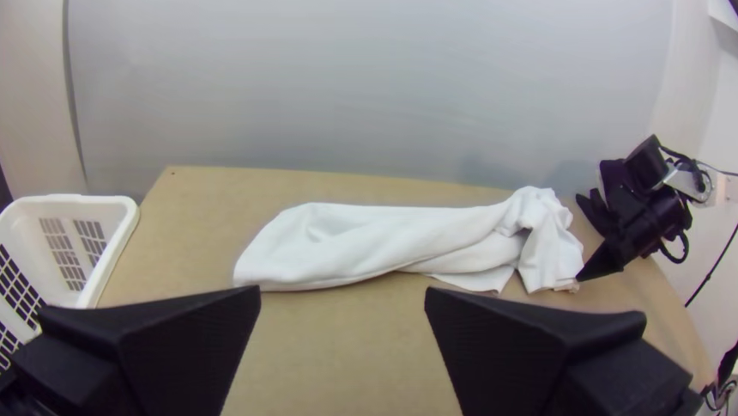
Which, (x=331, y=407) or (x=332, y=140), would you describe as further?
(x=332, y=140)

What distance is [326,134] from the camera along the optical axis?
620 millimetres

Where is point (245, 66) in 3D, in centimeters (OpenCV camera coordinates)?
(-23.7, -28.4, 50.3)

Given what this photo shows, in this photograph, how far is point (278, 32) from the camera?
47.8 centimetres

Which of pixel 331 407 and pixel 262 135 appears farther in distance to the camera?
pixel 262 135

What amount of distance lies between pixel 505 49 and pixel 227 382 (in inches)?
28.98

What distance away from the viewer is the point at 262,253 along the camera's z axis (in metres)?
0.317

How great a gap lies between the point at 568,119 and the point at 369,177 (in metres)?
0.626

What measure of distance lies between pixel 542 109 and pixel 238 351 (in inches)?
32.55

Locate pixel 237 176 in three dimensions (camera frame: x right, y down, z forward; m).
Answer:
(-0.225, -0.056, 0.472)

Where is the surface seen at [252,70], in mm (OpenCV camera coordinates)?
(-224, -277, 510)

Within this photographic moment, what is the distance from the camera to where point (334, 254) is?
32.7 centimetres

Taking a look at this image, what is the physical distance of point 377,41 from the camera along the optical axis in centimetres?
52.3

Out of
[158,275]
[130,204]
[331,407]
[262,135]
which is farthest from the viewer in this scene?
[262,135]

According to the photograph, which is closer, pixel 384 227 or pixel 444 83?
pixel 384 227

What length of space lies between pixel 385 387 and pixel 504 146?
663mm

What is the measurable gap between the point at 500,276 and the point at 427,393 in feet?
0.700

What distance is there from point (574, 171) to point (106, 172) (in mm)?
1376

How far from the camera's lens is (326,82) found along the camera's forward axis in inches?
21.81

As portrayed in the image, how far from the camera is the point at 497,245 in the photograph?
0.378 meters

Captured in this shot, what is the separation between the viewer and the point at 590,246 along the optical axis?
0.518m

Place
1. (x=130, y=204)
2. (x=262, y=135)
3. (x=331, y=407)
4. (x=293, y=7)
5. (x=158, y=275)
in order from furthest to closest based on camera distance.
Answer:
(x=262, y=135) > (x=293, y=7) > (x=130, y=204) > (x=158, y=275) > (x=331, y=407)

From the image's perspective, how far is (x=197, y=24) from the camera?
1.407 ft
